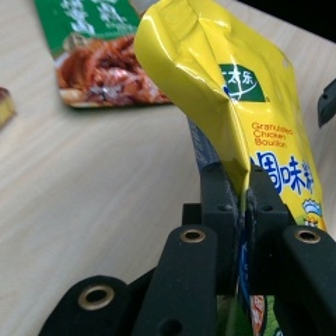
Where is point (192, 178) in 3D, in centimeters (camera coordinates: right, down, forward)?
(1.9, 0.8, 22.8)

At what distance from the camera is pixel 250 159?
0.325ft

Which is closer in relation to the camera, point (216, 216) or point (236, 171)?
point (216, 216)

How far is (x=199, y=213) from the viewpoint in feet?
0.284

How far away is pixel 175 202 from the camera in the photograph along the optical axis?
0.702 ft

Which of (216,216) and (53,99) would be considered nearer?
(216,216)

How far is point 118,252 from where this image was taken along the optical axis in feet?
0.616

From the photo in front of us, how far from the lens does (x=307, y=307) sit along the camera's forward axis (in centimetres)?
5.6

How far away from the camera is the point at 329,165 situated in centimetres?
25.2

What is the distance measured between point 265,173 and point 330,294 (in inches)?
1.97

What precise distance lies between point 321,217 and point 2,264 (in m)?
0.171

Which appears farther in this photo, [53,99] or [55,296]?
[53,99]

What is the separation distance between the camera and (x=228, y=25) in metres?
0.136

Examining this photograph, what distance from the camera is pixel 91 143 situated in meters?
0.238

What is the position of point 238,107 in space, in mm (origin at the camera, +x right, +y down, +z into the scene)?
(27, -23, 113)

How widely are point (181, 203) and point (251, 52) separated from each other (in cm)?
11.2

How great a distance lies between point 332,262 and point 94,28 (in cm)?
32.5
